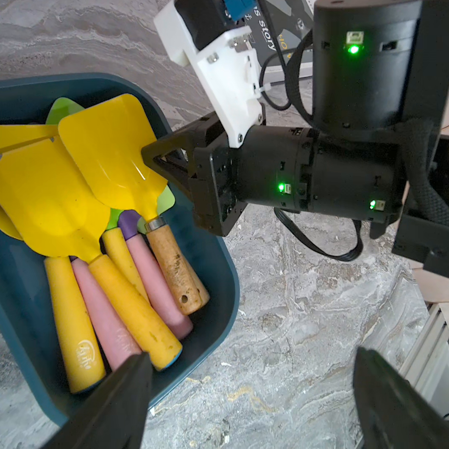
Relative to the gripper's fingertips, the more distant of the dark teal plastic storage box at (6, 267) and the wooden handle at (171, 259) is the dark teal plastic storage box.
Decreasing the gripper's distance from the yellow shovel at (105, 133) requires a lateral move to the left.
